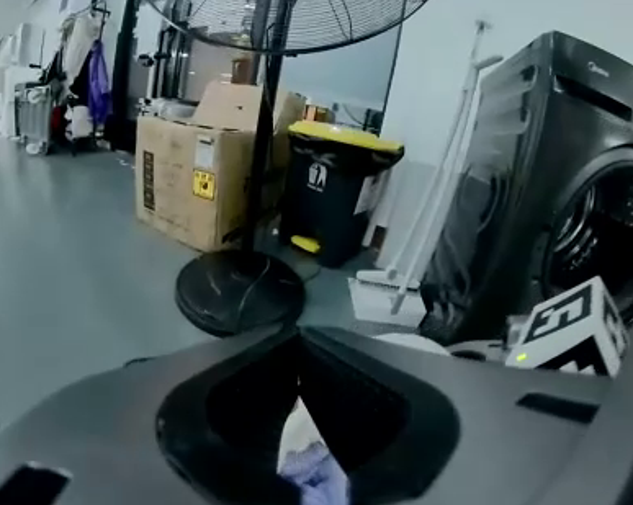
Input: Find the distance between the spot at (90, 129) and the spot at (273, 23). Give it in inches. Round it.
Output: ~97 inches.
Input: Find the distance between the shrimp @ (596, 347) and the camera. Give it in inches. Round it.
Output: There isn't a shrimp in this view.
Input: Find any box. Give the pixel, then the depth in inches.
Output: (195, 175), 30 inches
